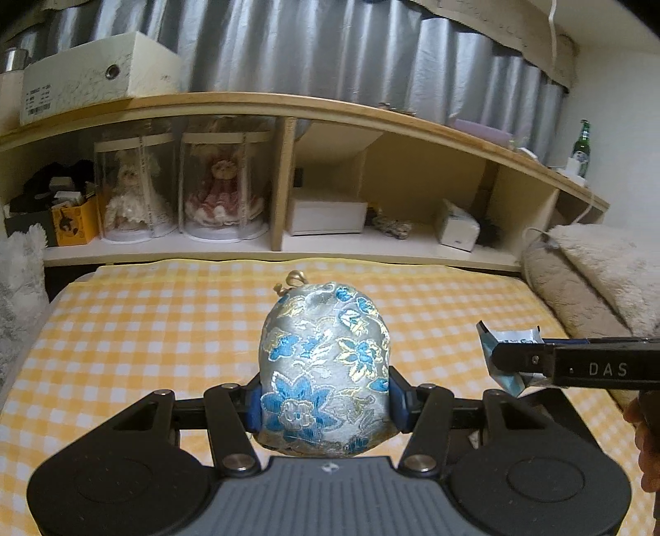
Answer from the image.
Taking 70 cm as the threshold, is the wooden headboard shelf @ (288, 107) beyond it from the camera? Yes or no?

No

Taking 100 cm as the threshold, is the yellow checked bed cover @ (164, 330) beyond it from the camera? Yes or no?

No

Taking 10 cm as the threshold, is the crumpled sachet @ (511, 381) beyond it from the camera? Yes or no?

Yes

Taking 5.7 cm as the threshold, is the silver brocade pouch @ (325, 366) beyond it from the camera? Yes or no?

Yes

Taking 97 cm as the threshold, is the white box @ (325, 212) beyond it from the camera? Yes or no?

No

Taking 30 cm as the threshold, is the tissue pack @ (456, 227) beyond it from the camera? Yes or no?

Yes

